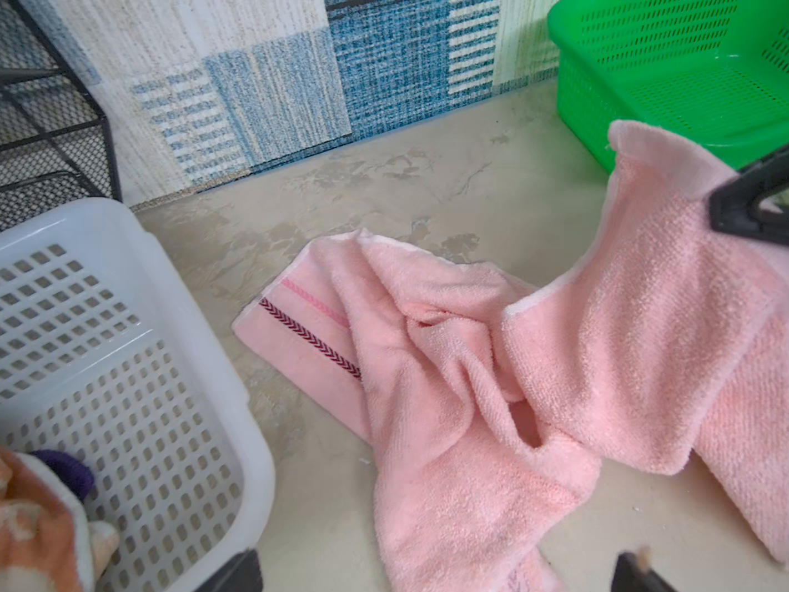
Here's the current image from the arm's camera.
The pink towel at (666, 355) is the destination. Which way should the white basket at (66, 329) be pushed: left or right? Right.
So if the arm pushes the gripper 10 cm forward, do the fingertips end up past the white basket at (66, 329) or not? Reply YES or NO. NO.
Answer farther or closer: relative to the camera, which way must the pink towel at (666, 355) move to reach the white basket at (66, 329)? Farther.
